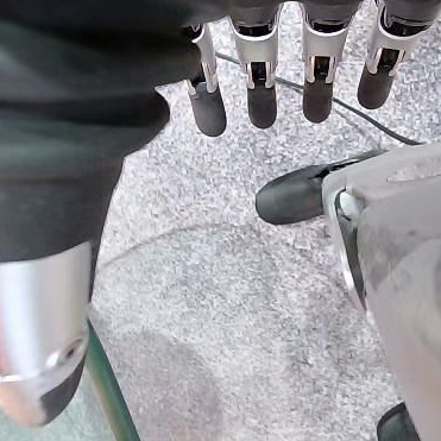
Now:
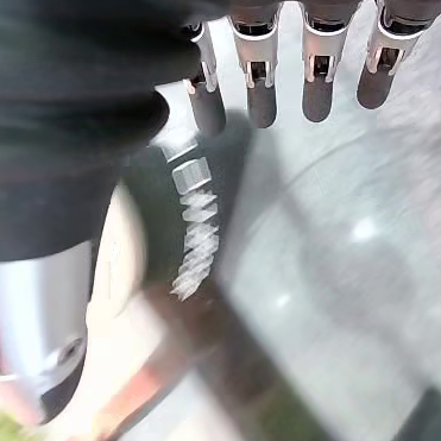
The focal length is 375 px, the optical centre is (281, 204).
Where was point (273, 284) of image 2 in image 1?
hidden
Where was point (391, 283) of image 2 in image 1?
[200, 403]
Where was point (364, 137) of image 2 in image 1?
[172, 232]
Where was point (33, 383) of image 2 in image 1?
on the gripper
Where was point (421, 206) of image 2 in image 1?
[232, 311]
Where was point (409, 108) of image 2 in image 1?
[220, 205]
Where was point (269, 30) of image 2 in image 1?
on the gripper
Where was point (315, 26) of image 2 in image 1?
on the gripper
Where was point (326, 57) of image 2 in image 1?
on the gripper
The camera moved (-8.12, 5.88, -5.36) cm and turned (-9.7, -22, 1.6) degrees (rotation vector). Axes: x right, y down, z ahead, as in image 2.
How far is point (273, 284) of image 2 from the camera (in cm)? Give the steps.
Same point in image 1: hidden, so can't triangulate
Depth by eye ≈ 79.2 cm
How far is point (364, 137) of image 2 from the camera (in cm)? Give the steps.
Same point in image 1: (172, 232)
Lens distortion: small
With the camera's turn undone = (172, 232) rotated by (9.7, 22, -1.6) degrees = (319, 169)
Parallax in x = 319 - 364 = -45 px
Pixels from centre = 319 - 281 = 38 px
Depth = (focal length * move right - pixels from centre * move ahead) / parallax = (375 * (-8.12) - 38 * (-5.36)) / (-45) = (-3045 - (-203.68)) / (-45) = -2841.32 / (-45) = 63.1 cm
